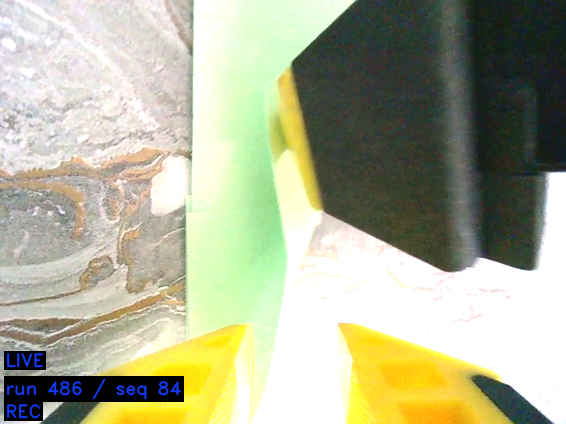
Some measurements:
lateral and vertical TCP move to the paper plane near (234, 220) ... Left 2 cm, up 2 cm
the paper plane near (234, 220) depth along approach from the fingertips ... 4 cm
